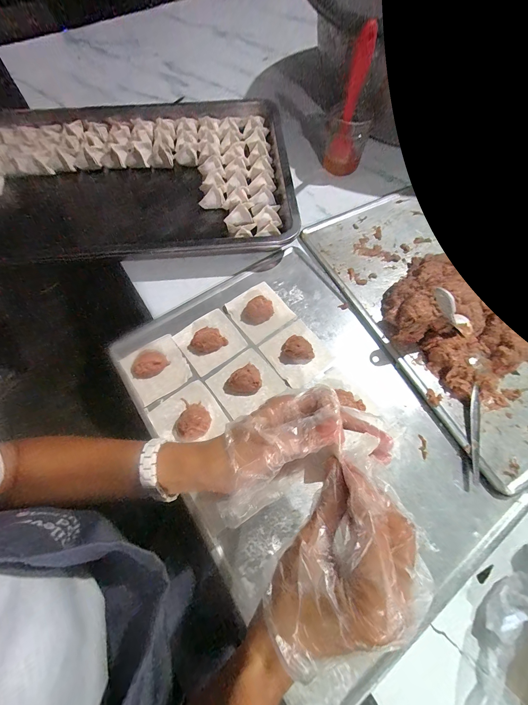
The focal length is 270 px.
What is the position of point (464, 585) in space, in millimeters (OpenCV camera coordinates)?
(202, 235, 272)

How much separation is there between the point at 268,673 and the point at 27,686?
0.432 feet

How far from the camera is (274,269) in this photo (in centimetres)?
43.1

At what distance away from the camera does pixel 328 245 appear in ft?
1.459

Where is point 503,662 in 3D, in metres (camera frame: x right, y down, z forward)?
(0.215, 0.278, 0.242)

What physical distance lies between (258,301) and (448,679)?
0.436 m

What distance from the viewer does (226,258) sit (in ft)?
1.439

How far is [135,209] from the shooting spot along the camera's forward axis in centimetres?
56.5

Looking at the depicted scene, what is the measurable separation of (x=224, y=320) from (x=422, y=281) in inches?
11.10

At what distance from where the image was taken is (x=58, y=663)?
162mm

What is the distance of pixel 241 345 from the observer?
38.0 cm

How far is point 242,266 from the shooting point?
17.35 inches

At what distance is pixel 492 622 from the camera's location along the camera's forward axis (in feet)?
0.821

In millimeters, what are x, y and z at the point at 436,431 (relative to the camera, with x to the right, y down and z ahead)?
(213, 97, 332)

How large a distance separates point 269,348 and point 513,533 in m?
0.343

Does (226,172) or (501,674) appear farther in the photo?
(226,172)

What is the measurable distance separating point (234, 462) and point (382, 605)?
0.365 ft

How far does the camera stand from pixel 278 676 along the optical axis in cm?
15.5

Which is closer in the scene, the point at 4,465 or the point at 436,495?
the point at 4,465

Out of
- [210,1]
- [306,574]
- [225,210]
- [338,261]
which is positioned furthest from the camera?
[210,1]

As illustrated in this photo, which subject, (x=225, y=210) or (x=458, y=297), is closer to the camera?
(x=458, y=297)

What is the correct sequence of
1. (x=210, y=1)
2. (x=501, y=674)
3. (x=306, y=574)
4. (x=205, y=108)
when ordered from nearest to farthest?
1. (x=306, y=574)
2. (x=501, y=674)
3. (x=205, y=108)
4. (x=210, y=1)

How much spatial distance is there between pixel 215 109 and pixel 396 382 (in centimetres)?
60.5
